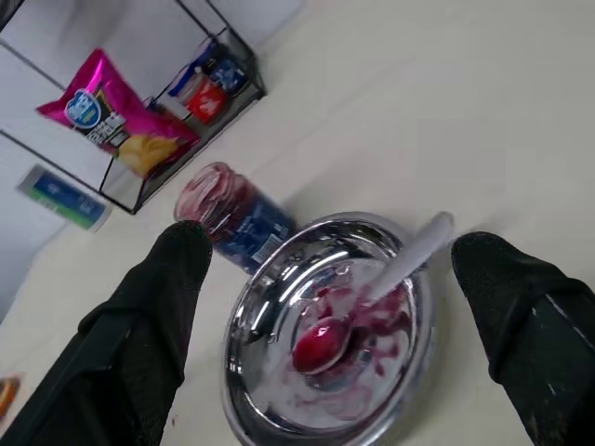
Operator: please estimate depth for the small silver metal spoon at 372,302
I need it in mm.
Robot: Looks like 203 millimetres.
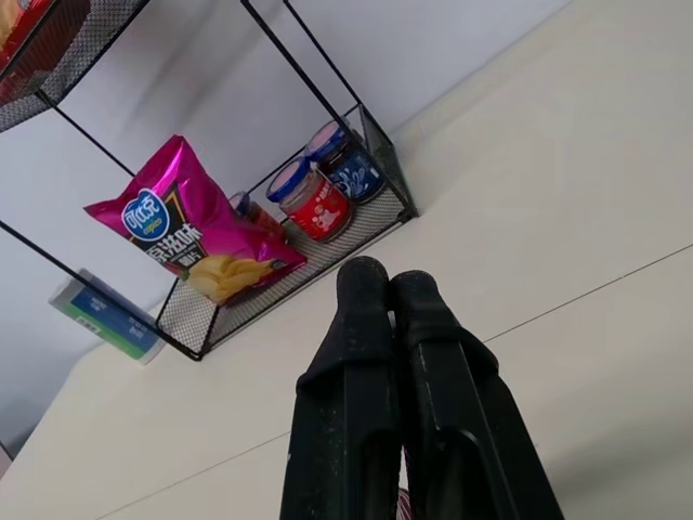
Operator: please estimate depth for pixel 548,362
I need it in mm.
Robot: Looks like 211 millimetres.
